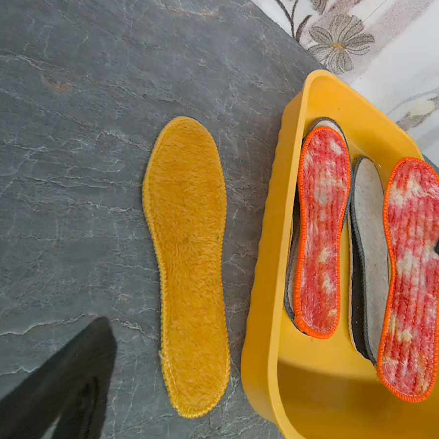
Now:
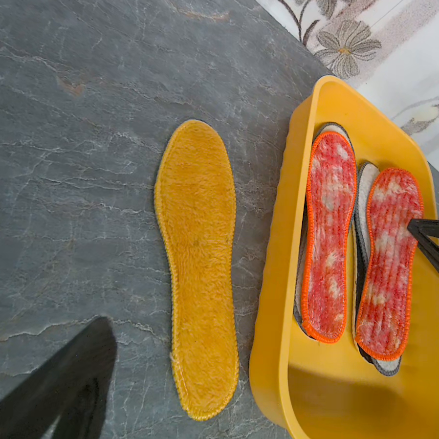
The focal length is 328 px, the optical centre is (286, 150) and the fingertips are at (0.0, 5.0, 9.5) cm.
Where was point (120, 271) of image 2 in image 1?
[108, 270]
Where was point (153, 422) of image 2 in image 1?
[142, 420]
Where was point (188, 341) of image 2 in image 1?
[177, 339]
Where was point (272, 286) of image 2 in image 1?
[263, 281]
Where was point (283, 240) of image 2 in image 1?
[274, 235]
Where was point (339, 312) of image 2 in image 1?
[333, 307]
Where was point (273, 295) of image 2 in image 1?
[263, 290]
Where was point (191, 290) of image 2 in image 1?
[180, 288]
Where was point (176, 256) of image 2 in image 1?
[165, 254]
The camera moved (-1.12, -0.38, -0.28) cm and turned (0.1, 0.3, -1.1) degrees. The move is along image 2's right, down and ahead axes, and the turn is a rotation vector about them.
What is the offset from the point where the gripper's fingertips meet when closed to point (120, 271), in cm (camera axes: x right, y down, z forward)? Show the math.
In image 1: (108, 270)
Lens distortion: small
Without the rotation = (108, 270) rotated by (-0.1, -0.3, 1.1) degrees = (103, 268)
Disparity in x = 103 - 120 = -17 px
Pixels from centre = 103 - 286 = -183 px
Depth = (focal length * move right - pixels from centre * move ahead) / disparity = (328 * (-1.12) - (-183) * (-0.28)) / (-17) = (-367.36 - 51.24) / (-17) = -418.6 / (-17) = 24.6 cm
Right of the camera ~ -12.5 cm
Down from the camera ~ 8.5 cm
Offset = (right, down, depth) - fingertips = (-12.5, 8.5, 24.6) - (0.0, 5.0, 9.5) = (-12.5, 3.5, 15.1) cm
Would closing now pinch that exact spot? no
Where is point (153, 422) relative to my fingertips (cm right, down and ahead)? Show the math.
In image 1: (142, 420)
Lens distortion: small
Without the rotation = (142, 420) rotated by (-0.1, -0.3, 1.1) degrees = (135, 419)
Disparity in x = 135 - 153 = -18 px
Pixels from centre = 135 - 286 = -151 px
Depth = (focal length * move right - pixels from centre * move ahead) / disparity = (328 * (-1.12) - (-151) * (-0.28)) / (-18) = (-367.36 - 42.28) / (-18) = -409.64 / (-18) = 22.8 cm
Right of the camera ~ -9.3 cm
Down from the camera ~ 17.7 cm
Offset = (right, down, depth) - fingertips = (-9.3, 17.7, 22.8) - (0.0, 5.0, 9.5) = (-9.3, 12.7, 13.3) cm
Would closing now pinch that exact spot? no
